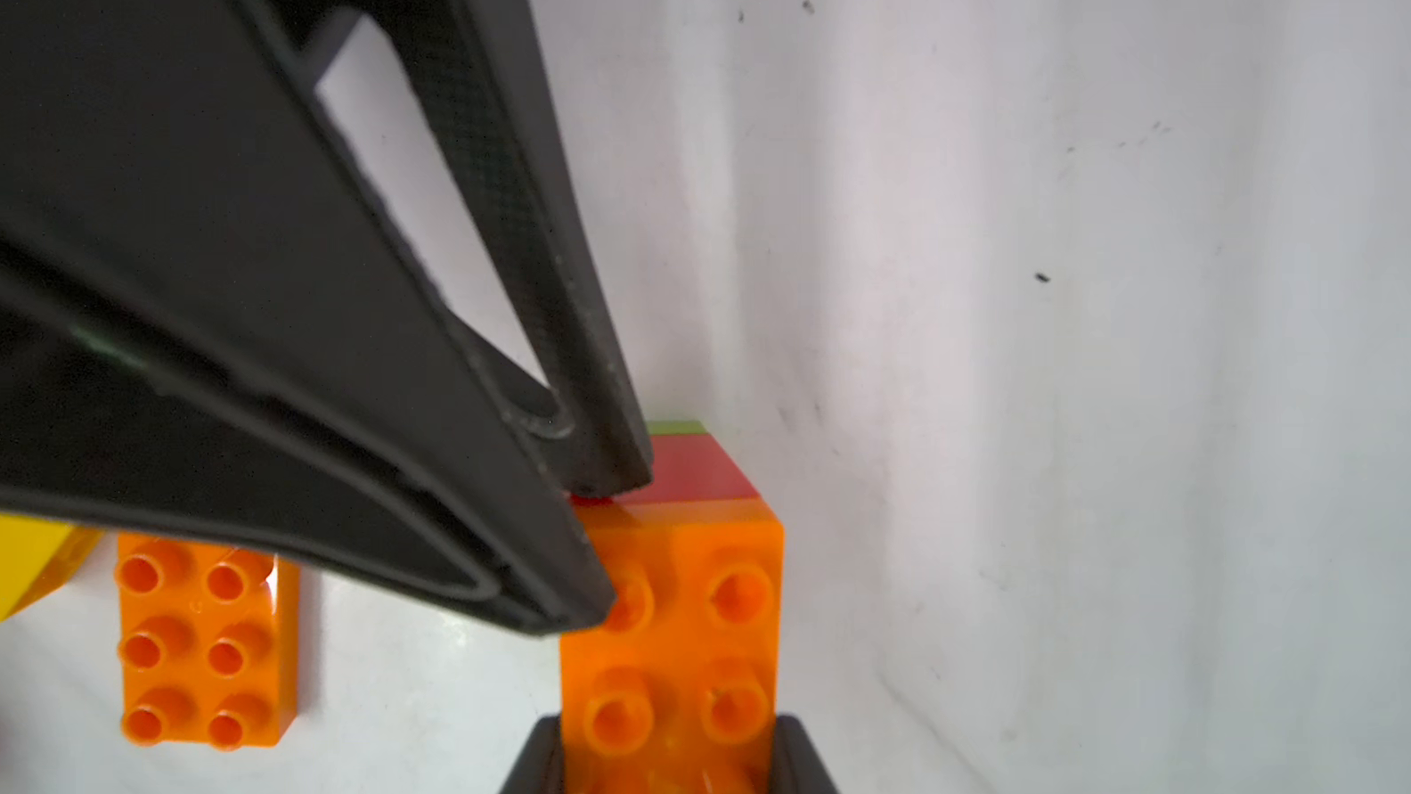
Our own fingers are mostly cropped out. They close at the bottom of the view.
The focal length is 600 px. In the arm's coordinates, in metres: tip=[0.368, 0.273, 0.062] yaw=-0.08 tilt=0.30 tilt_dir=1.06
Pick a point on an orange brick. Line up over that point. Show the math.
Orange brick: pixel (676, 651)
Spot straight below the gripper: (667, 763)
Gap right in the picture ≈ -0.001 m
Gap up in the picture ≈ 0.024 m
Picture right, in the arm's axes = (cos(yaw), sin(yaw)) = (cos(-0.08), sin(-0.08)) = (0.997, -0.080)
Picture up, in the arm's axes = (-sin(yaw), cos(yaw)) = (0.080, 0.997)
Move = gap right × picture right + gap up × picture up = -0.001 × (0.997, -0.080) + 0.024 × (0.080, 0.997) = (0.001, 0.024) m
Goal = tip + move = (0.368, 0.273) + (0.001, 0.024) = (0.369, 0.297) m
Length of the move = √(0.001² + 0.024²) = 0.024 m
Lined up to begin with (within 0.02 m)? 0.024 ≥ 0.02, so no
